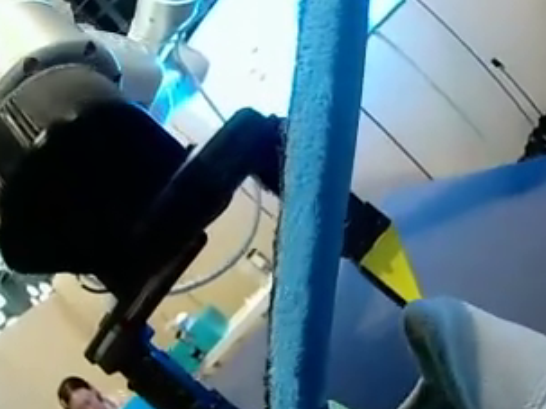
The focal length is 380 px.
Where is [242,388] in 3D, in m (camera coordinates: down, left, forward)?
(0.333, 0.062, 0.639)

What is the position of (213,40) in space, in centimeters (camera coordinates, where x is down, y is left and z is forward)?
(-77.9, 29.1, 167.4)

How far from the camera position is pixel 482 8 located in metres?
1.950

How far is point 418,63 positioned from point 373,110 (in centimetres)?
42.7

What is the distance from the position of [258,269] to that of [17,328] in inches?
70.70

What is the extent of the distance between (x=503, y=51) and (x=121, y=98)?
256.7 cm

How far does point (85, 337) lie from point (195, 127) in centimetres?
173.0

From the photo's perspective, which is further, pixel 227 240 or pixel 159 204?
pixel 227 240

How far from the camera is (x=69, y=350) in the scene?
230.5 centimetres

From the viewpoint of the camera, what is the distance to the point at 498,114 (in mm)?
2019

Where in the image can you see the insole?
(321, 141)

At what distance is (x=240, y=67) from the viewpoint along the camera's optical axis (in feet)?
5.515

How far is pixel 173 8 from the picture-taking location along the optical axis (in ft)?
1.634

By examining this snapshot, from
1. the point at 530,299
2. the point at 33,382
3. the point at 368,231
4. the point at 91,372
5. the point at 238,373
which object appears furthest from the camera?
the point at 91,372

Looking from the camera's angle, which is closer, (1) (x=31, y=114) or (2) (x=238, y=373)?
(1) (x=31, y=114)

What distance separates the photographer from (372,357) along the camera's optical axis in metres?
0.350

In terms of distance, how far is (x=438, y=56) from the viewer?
203.8 cm

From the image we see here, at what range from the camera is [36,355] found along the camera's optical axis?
209.4 centimetres
